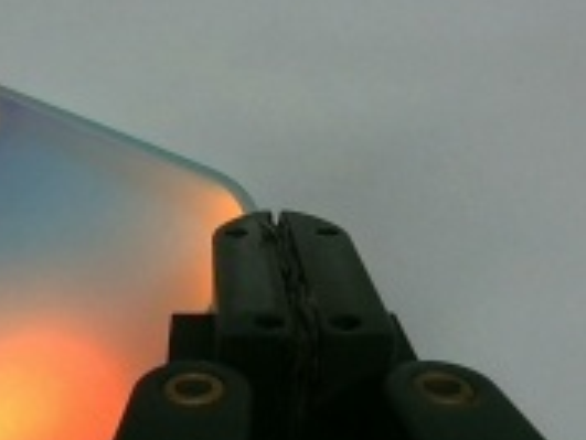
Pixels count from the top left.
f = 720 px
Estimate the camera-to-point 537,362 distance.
Maybe 11.3 cm.
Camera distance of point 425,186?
Roughly 12.9 cm from the viewpoint.
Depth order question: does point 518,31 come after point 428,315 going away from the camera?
yep
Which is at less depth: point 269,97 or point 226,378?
I'd say point 226,378.
